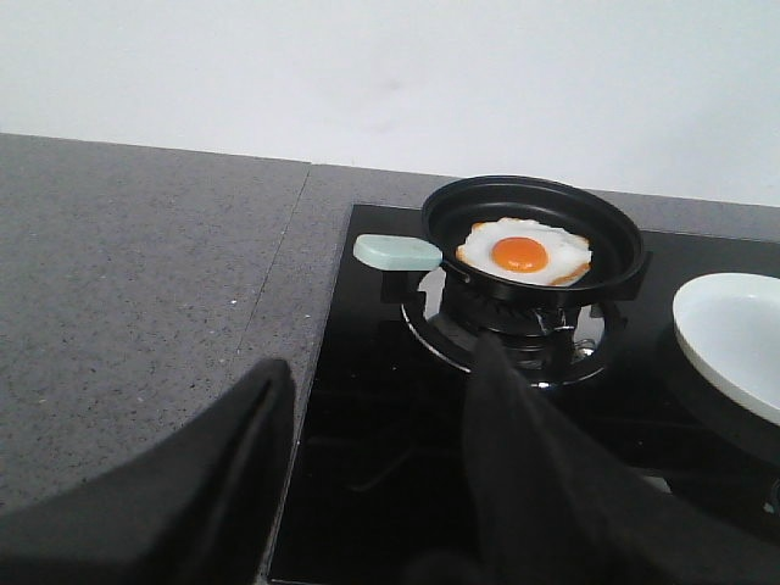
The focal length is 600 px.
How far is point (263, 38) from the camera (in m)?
0.638
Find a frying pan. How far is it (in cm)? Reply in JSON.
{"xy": [467, 201], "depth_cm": 50.2}
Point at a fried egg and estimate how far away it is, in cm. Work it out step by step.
Pixel: (521, 250)
Edges: (467, 236), (589, 266)
Apparent span = √((589 − 467)² + (266 − 236)²) = 126 px
True span ≈ 9.2 cm
Depth = focal length × true span / apparent span = 600 × 9.2 / 126 = 43.8 cm
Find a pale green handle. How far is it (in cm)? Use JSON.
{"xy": [383, 252], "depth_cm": 34.7}
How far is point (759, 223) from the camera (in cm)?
67.2
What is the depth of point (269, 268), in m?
0.534
